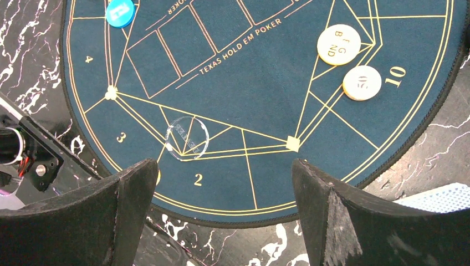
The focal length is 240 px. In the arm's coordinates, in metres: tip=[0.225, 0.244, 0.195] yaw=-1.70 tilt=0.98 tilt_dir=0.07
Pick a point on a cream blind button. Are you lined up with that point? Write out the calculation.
Cream blind button: pixel (338, 45)
Where the gripper would land if it went straight down: (264, 158)
Error right in the image ≈ 0.096 m
Error up in the image ≈ 0.140 m
Image right, in the arm's axes = (cos(yaw), sin(yaw)) = (cos(-1.70), sin(-1.70)) = (-0.129, -0.992)
Image up, in the arm's axes = (-sin(yaw), cos(yaw)) = (0.992, -0.129)
Move = error right · image right + error up · image up = 0.096 · (-0.129, -0.992) + 0.140 · (0.992, -0.129) = (0.126, -0.113) m
Target = tip + move = (0.225, 0.244) + (0.126, -0.113) = (0.351, 0.131) m
Distance to move = √(0.126² + (-0.113)²) = 0.169 m
Lined up (within 0.02 m)? 0.169 ≥ 0.02, so no
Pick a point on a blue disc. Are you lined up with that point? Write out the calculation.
Blue disc: pixel (119, 11)
Where the gripper would land if it went straight down: (264, 158)
Error right in the image ≈ -0.222 m
Error up in the image ≈ 0.230 m
Image right, in the arm's axes = (cos(yaw), sin(yaw)) = (cos(-1.70), sin(-1.70)) = (-0.129, -0.992)
Image up, in the arm's axes = (-sin(yaw), cos(yaw)) = (0.992, -0.129)
Move = error right · image right + error up · image up = -0.222 · (-0.129, -0.992) + 0.230 · (0.992, -0.129) = (0.257, 0.191) m
Target = tip + move = (0.225, 0.244) + (0.257, 0.191) = (0.482, 0.435) m
Distance to move = √(0.257² + 0.191²) = 0.320 m
Lined up (within 0.02 m)? 0.320 ≥ 0.02, so no
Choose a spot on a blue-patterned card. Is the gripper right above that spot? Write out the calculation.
Blue-patterned card: pixel (438, 196)
Where the gripper would land if it went straight down: (264, 158)
Error right in the image ≈ 0.197 m
Error up in the image ≈ -0.043 m
Image right, in the arm's axes = (cos(yaw), sin(yaw)) = (cos(-1.70), sin(-1.70)) = (-0.129, -0.992)
Image up, in the arm's axes = (-sin(yaw), cos(yaw)) = (0.992, -0.129)
Move = error right · image right + error up · image up = 0.197 · (-0.129, -0.992) + (-0.043) · (0.992, -0.129) = (-0.068, -0.190) m
Target = tip + move = (0.225, 0.244) + (-0.068, -0.190) = (0.157, 0.054) m
Distance to move = √((-0.068)² + (-0.190)²) = 0.202 m
Lined up (within 0.02 m)? 0.202 ≥ 0.02, so no
